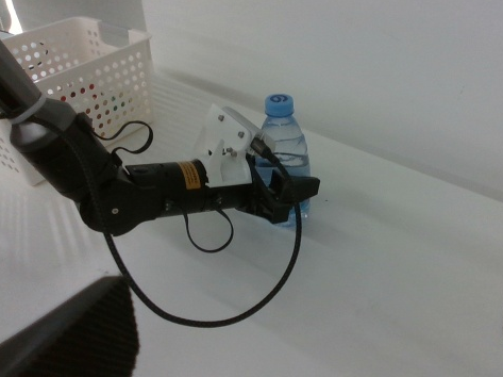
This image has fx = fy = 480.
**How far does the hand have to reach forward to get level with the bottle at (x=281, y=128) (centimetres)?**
41.7 cm.

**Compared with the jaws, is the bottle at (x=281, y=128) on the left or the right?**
Left.

